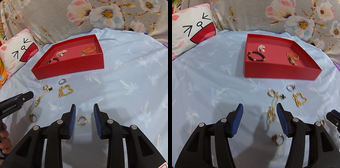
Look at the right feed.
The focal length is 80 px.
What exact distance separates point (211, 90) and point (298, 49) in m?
0.38

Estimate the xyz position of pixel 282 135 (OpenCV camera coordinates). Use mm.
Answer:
(46, 93, 115)

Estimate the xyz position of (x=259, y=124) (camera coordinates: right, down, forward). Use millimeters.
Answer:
(5, 72, 127)

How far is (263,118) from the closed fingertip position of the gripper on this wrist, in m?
0.03

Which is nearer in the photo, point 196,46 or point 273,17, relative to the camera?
point 196,46

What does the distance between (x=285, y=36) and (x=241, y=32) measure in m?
0.28

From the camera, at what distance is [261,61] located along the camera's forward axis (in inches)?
9.79

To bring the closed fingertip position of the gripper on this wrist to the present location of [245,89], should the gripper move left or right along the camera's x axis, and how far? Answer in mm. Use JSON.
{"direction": "left", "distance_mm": 28}

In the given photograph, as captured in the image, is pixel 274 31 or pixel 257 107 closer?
pixel 257 107

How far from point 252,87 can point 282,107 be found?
95 millimetres

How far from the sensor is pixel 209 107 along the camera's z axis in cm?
13.5

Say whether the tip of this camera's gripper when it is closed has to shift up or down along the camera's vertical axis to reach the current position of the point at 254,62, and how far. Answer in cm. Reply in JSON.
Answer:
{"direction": "up", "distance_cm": 8.0}

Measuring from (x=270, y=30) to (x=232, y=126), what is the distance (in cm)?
57.5

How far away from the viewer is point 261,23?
412 millimetres

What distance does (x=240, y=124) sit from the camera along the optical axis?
0.12 meters

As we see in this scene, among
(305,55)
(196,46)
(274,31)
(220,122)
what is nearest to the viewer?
(220,122)

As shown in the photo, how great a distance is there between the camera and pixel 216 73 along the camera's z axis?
0.20m

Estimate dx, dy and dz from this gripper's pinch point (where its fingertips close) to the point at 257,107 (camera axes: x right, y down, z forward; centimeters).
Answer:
(-0.3, 1.1, 1.9)

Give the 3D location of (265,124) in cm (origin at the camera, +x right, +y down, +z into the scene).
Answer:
(1.6, 7.3, 12.8)

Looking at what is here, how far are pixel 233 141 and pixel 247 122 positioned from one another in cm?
4.4

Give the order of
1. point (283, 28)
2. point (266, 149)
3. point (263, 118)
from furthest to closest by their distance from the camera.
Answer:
point (283, 28), point (263, 118), point (266, 149)

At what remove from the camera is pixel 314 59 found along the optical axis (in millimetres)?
331

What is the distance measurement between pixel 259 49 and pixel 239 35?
0.19 meters

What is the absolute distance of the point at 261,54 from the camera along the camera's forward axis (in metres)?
0.27

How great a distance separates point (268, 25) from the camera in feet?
1.37

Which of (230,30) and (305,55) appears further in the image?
(230,30)

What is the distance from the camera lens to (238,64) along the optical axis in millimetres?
230
